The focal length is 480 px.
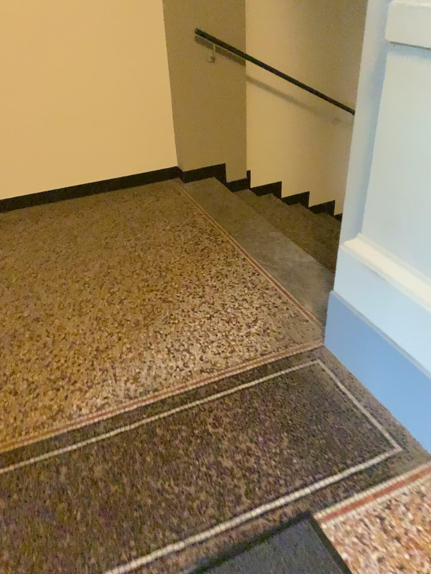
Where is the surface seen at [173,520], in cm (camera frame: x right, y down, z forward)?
(-13, 73, 145)

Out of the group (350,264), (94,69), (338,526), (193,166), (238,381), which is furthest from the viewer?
(193,166)

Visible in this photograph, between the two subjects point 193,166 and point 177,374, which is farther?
point 193,166

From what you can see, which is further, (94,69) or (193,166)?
(193,166)

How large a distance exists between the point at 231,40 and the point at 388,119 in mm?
2259

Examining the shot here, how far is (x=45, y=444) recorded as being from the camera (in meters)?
1.71

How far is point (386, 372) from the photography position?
1.69 m

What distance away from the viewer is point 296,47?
3646 mm

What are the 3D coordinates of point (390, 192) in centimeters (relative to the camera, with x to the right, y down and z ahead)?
(56, -28, 152)

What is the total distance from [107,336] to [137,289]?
0.39m

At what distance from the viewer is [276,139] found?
397 centimetres

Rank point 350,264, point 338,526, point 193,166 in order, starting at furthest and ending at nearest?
1. point 193,166
2. point 350,264
3. point 338,526

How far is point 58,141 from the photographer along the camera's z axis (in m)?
3.26

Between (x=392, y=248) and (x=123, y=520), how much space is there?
121cm

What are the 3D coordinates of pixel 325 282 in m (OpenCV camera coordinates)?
(0.58, 0.01, 2.50)

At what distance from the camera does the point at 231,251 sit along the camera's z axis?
2.79 meters

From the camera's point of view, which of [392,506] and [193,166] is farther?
[193,166]

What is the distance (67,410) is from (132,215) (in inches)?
66.7

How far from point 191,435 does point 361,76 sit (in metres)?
1.39

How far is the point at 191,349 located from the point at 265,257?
837mm

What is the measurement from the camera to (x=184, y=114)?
3.41 metres

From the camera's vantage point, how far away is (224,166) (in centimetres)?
377

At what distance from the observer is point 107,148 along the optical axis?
3430mm
